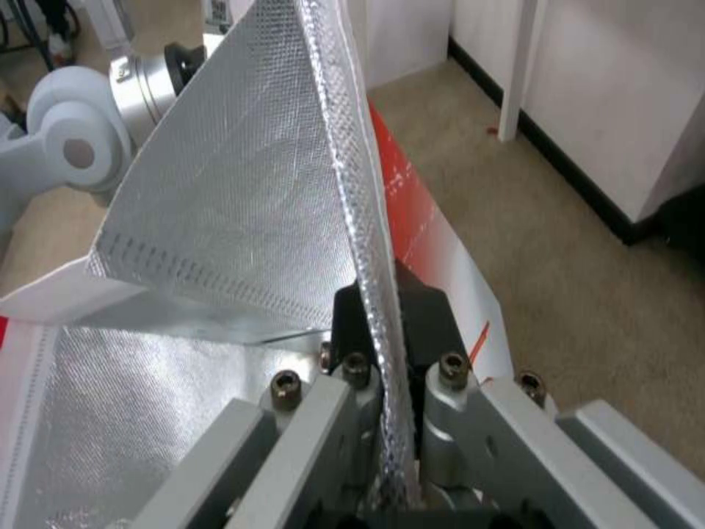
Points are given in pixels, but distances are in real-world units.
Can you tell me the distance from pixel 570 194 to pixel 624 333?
13.96 inches

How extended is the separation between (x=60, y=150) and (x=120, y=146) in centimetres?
4.9

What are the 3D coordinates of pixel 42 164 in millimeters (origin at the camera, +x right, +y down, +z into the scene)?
(-295, -73, 332)

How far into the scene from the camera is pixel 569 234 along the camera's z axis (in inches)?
37.63

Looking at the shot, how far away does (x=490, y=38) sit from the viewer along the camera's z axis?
1229 millimetres

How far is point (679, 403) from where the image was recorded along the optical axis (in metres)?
0.715

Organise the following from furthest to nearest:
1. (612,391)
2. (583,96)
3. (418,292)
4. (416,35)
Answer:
(416,35)
(583,96)
(612,391)
(418,292)

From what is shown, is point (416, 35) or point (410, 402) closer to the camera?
point (410, 402)

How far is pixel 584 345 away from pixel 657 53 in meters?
0.491

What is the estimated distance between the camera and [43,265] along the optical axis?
1.115 meters

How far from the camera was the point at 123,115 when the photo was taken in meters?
0.344

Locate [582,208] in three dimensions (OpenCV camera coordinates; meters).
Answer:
(0.645, -0.124, 0.992)

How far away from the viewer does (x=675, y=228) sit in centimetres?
85.7

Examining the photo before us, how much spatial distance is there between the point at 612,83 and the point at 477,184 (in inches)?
14.73

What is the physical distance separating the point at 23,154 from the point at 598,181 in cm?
116.6

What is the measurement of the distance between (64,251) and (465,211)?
127.5cm

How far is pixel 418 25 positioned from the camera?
133.9cm

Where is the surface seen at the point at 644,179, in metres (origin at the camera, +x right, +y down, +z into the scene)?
(0.694, -0.157, 0.839)

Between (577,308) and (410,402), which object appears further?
(577,308)

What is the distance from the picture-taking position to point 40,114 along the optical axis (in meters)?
0.330

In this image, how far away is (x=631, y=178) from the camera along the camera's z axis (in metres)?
0.867

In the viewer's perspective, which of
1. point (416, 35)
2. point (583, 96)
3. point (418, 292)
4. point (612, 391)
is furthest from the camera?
point (416, 35)
